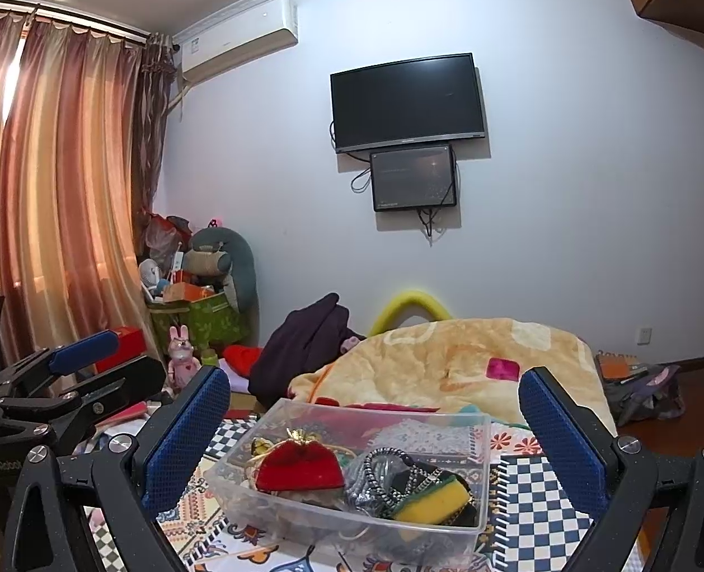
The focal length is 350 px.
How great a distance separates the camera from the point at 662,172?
1135 millimetres

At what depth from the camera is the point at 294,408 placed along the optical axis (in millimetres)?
414

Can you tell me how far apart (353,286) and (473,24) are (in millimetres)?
1540

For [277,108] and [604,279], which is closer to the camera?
[604,279]

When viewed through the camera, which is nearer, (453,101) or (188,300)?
(453,101)

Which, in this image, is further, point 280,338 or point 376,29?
point 376,29

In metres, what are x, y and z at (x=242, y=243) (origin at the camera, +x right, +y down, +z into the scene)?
(-0.626, -0.240, 1.902)

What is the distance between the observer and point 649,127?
110.7 cm

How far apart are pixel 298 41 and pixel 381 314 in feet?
5.325

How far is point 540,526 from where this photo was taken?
0.770 ft

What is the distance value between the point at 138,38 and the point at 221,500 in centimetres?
266.0

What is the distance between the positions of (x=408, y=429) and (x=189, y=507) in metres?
0.282

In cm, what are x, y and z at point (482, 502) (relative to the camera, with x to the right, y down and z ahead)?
(9.8, 17.0, 21.7)

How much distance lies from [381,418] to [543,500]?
0.675 feet

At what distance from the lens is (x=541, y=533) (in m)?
0.226

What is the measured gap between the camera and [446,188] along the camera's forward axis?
1485 mm

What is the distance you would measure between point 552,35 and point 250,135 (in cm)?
176.7

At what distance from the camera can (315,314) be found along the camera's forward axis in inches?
46.56

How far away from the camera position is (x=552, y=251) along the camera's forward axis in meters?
1.441

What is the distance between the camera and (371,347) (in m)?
1.007

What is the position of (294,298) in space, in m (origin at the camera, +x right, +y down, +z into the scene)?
(-0.325, 0.072, 1.948)
